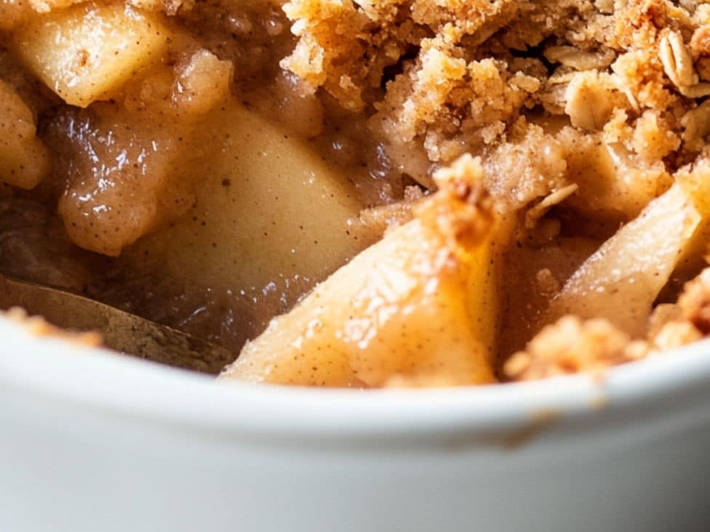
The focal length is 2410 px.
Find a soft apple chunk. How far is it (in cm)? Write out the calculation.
Location: (397, 307)
Edge pixels: (233, 378), (502, 231)
Apparent size = sqrt((502 - 233)^2 + (378 - 231)^2) = 307 px
Actual size: about 4.0 cm
Distance from the camera = focal length * actual size / apparent size = 2410 * 4.0 / 307 = 31.4 cm
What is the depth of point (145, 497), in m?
0.286
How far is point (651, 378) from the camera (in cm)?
27.6
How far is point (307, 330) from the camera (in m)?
0.322
